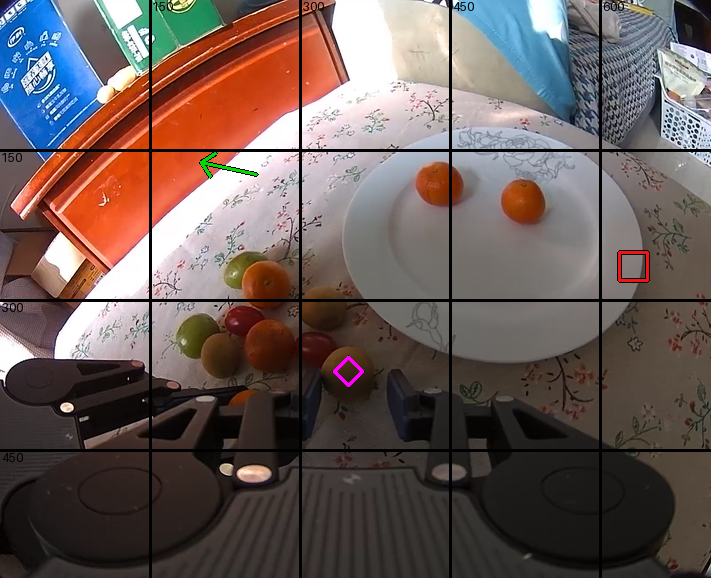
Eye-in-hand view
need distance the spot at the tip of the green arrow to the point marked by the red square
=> 452 millimeters
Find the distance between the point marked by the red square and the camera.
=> 138 millimeters
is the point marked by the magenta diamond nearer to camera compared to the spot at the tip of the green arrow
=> yep
